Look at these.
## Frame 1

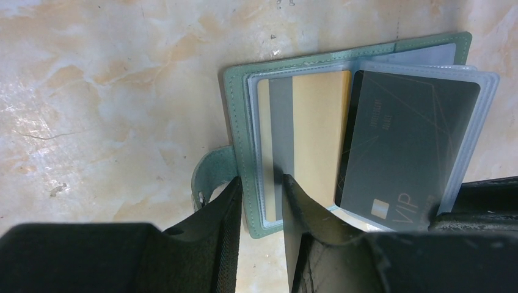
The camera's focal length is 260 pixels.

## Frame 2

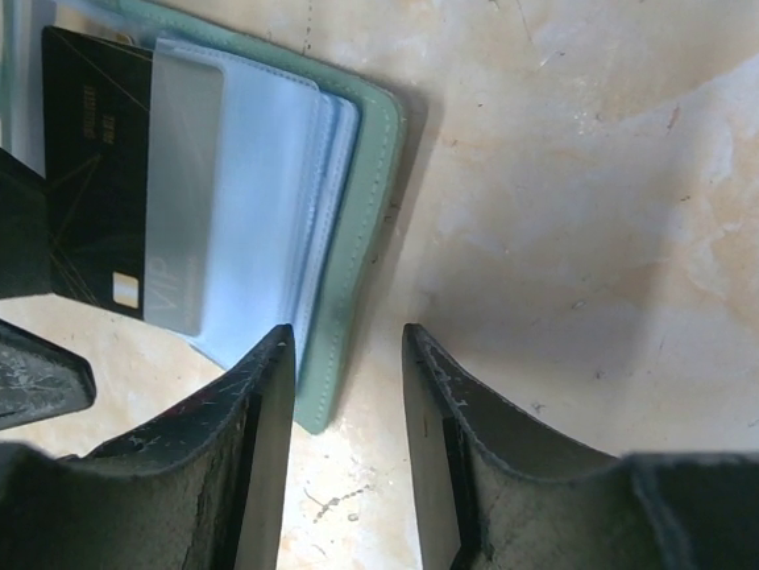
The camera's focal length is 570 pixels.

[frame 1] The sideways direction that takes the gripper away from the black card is left.
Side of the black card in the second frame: left.
